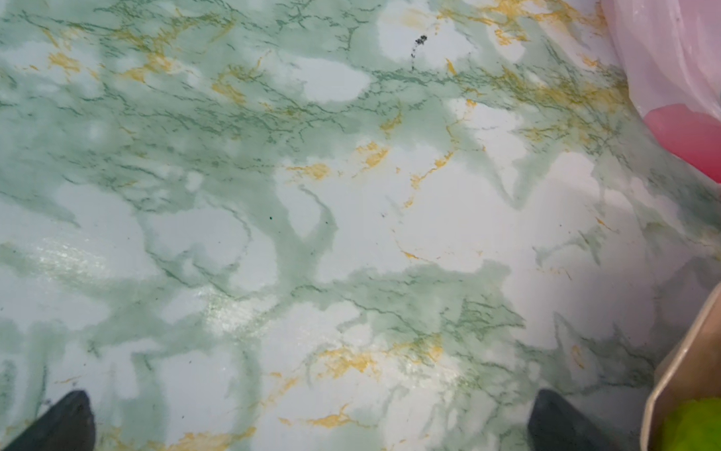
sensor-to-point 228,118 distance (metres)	0.200
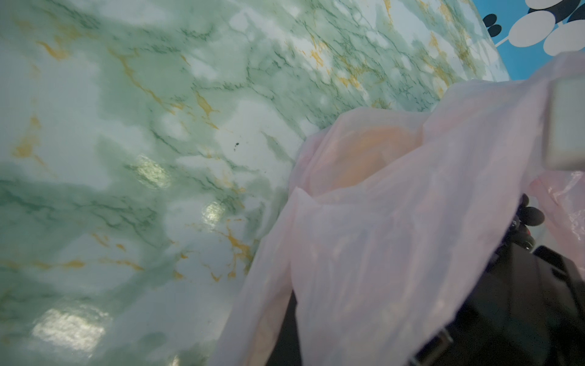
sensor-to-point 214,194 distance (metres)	0.118
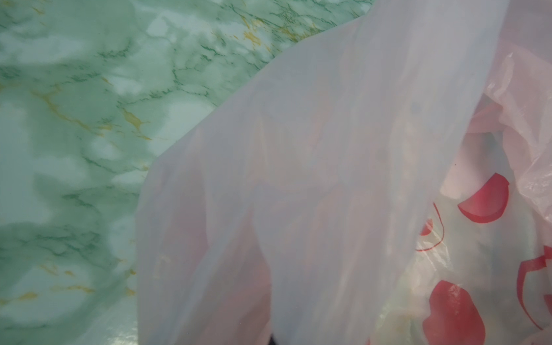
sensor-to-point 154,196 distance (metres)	0.133
